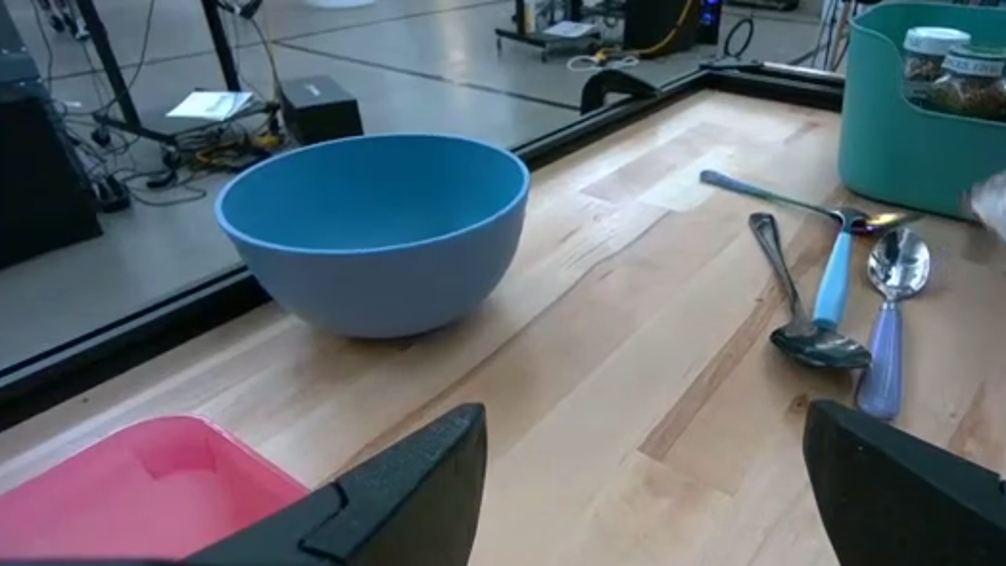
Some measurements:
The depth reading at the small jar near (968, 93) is 421 mm.
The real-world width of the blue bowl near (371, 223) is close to 126 mm.
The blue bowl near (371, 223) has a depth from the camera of 372 mm.
